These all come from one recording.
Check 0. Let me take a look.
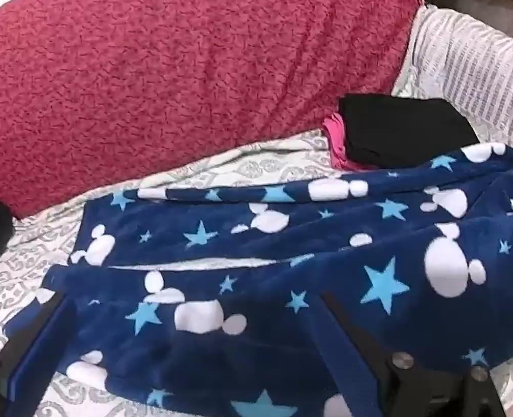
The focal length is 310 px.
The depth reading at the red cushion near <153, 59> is 0.504 meters.
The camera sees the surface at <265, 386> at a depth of 0.245 meters.
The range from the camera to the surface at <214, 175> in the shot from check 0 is 0.605 meters.
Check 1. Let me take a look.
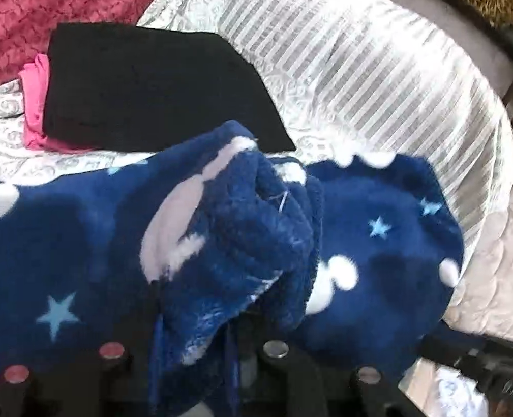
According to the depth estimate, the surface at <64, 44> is 0.281 meters from the camera.
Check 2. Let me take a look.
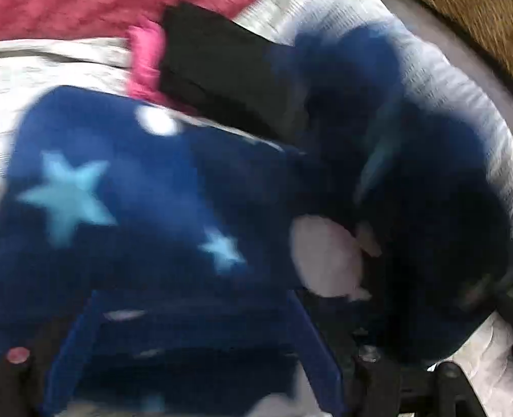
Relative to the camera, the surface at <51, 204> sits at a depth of 0.144 meters.
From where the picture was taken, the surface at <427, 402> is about 0.071 meters away.
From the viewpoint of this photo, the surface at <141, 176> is 0.177 meters away.
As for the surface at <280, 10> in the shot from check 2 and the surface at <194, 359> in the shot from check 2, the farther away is the surface at <280, 10> in the shot from check 2.
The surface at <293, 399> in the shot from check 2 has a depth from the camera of 0.150 meters.
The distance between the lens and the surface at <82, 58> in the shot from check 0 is 0.461 meters.
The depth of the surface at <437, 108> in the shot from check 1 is 0.406 meters.
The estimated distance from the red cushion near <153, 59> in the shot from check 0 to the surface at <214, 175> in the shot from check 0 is 0.253 meters.
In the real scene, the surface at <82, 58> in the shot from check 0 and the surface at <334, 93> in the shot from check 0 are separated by 0.506 meters, point to point.
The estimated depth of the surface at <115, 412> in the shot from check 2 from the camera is 0.127 meters.
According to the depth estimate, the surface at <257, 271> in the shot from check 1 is 0.082 meters from the camera.
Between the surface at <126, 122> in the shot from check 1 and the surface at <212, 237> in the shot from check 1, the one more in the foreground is the surface at <212, 237> in the shot from check 1.
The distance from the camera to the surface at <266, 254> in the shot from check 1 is 0.080 meters.
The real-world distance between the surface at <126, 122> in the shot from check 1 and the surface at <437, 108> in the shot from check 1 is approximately 0.440 meters.
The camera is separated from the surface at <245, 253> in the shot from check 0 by 0.424 meters.
